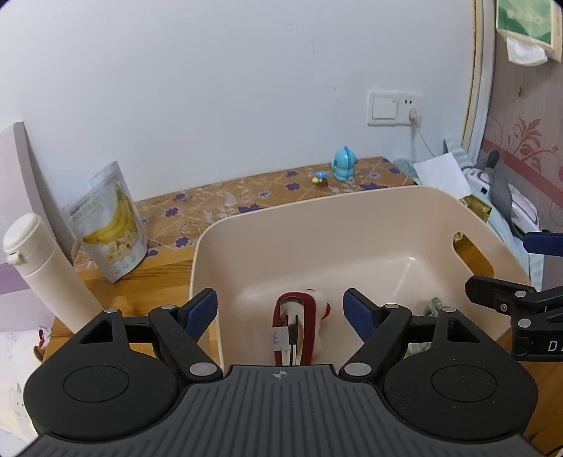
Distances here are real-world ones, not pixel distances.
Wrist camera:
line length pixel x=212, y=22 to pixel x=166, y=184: 0.357 metres.
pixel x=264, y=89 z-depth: 0.469 metres.
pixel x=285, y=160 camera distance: 0.579 metres.
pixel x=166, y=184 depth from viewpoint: 0.537 metres.
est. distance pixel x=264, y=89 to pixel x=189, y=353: 0.510 metres.
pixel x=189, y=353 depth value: 0.067 metres.
